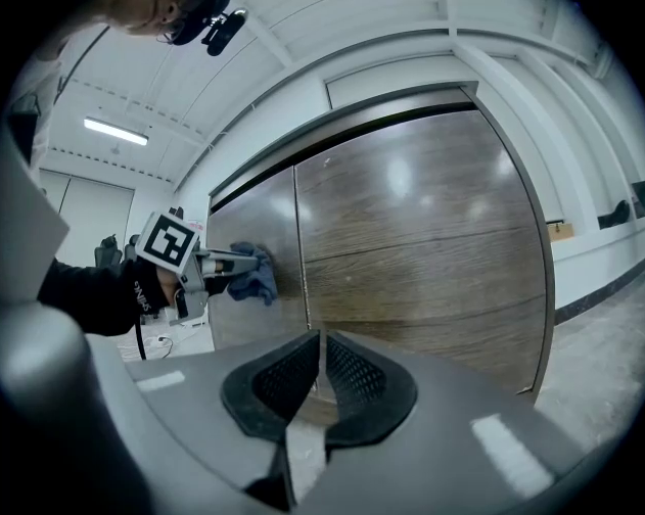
- real distance point (233, 238) to point (307, 253) (inches): 9.3
- point (232, 202) depth from viewpoint (inches): 15.1
- farther of point (337, 359) and point (316, 120): point (316, 120)
- point (307, 253) camera depth (inches): 10.1
- point (192, 244) z-depth (inches): 6.5
- camera depth of point (233, 238) (inches): 14.4
- 3D dist point (192, 244) to point (337, 359) (inches): 8.2
